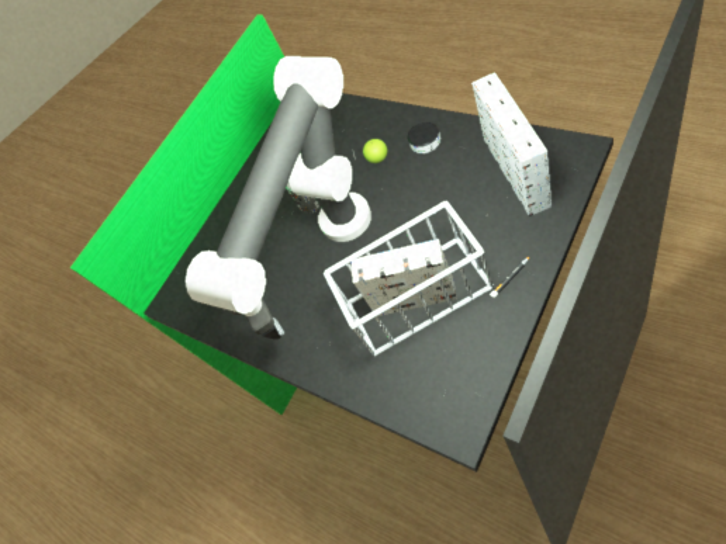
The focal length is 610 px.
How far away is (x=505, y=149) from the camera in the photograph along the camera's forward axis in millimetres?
1357

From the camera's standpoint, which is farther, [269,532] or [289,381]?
[269,532]

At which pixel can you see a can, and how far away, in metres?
(424,137), 1.596 metres

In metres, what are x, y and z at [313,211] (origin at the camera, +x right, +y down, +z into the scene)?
(-0.134, -0.163, 1.623)

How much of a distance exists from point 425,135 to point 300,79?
450 millimetres

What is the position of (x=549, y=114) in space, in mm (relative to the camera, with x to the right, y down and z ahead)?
(840, -711, 2728)

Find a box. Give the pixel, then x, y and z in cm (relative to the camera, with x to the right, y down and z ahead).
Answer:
[403, 276], at (8.4, 0.9, 127.2)

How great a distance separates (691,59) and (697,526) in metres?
1.386

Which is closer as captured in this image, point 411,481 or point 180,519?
point 411,481

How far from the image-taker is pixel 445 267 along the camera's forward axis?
4.163 ft

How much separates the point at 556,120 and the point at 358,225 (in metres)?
1.573

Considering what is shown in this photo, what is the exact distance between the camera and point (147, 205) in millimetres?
1549

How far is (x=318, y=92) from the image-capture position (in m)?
1.253

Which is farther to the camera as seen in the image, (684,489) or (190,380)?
(190,380)

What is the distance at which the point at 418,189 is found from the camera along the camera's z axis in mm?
1563

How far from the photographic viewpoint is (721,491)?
1.850 metres

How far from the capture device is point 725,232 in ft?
7.299

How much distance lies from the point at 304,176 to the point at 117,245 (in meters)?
0.517

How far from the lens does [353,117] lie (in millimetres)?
1763
